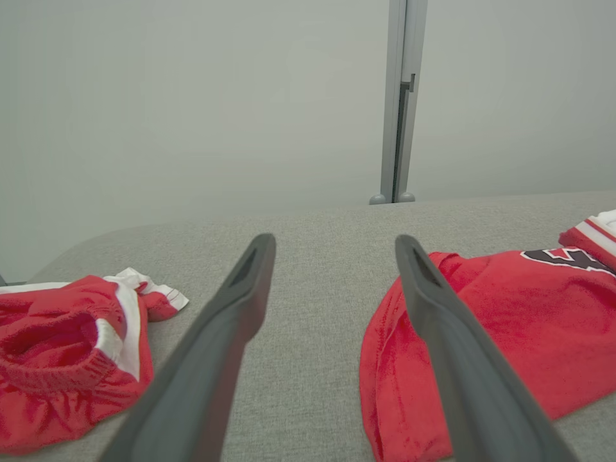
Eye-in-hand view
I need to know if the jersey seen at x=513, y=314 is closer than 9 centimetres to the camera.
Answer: no
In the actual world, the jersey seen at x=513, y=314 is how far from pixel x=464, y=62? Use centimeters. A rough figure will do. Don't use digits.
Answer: fifty-five centimetres
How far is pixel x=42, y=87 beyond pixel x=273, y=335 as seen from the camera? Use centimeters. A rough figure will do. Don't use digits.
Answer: thirty-four centimetres
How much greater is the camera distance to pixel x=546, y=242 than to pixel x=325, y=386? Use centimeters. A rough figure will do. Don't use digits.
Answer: ten centimetres
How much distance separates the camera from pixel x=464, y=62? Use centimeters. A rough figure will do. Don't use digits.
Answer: fifty-seven centimetres
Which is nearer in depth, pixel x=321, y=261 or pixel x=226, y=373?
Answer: pixel x=226, y=373
